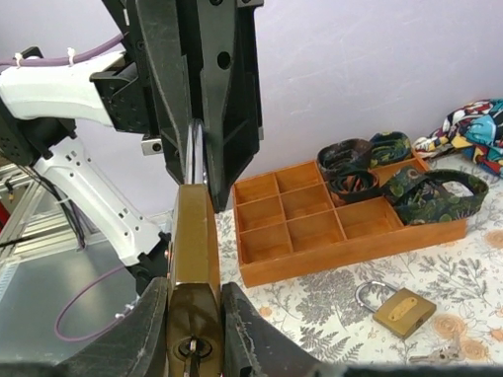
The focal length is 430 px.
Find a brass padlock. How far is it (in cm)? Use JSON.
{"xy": [404, 312], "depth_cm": 56.6}
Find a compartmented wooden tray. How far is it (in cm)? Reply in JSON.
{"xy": [305, 234], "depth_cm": 73.1}
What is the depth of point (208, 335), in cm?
11.8
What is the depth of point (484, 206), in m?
0.68
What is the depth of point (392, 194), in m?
0.66
